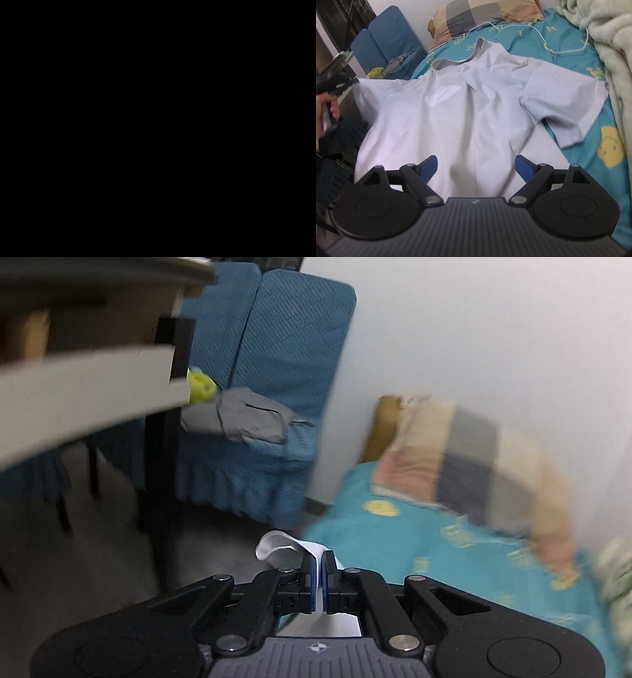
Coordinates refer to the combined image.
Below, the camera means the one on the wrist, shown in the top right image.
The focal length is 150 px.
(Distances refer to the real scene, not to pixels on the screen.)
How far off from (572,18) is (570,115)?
1.658 feet

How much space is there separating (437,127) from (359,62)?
5.125 ft

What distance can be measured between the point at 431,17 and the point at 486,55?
99.1 centimetres

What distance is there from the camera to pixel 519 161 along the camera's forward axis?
118mm

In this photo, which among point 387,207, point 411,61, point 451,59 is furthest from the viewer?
point 411,61

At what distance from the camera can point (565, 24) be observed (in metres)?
0.44

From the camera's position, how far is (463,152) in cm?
20.0

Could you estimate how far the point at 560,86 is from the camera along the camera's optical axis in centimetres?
24.3

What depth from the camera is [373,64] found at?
110.7cm

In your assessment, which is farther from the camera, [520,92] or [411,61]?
[411,61]

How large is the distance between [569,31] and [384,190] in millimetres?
639

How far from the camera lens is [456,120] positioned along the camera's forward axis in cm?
24.8

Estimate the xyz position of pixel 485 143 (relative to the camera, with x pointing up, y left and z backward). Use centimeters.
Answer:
(-2.8, -1.2, -19.8)

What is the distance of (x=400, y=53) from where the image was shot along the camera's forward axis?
44.13 inches

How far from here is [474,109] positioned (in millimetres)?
251

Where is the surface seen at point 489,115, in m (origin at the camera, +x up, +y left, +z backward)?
(0.011, -0.021, -0.227)

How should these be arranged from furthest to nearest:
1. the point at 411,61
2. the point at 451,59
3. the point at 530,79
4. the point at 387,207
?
the point at 411,61 > the point at 451,59 > the point at 530,79 > the point at 387,207

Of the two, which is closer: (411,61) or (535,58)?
(535,58)

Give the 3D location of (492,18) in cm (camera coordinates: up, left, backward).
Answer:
(59.2, -9.4, -68.3)

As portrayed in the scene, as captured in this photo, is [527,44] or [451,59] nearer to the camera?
[527,44]

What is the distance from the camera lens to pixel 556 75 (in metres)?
0.27

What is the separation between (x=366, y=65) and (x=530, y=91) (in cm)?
158.9

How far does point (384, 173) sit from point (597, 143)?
251 mm
